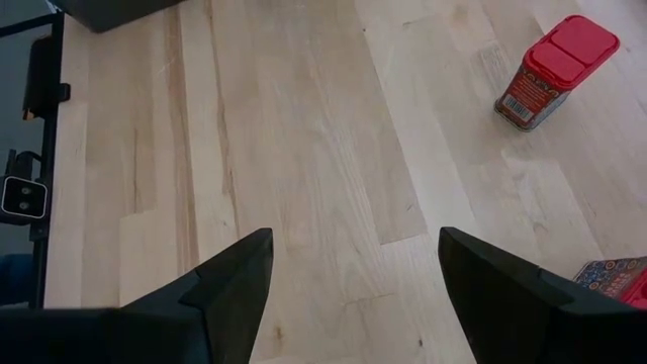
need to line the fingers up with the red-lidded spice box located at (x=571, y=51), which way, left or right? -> Confirmed: right.
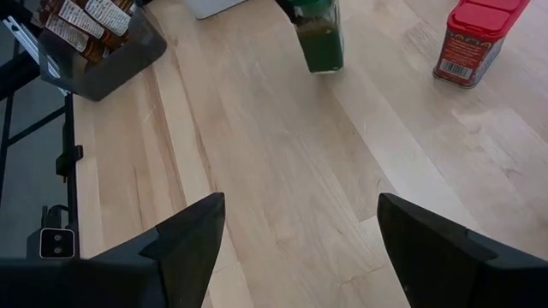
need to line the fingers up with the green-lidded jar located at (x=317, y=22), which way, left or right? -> Confirmed: right.
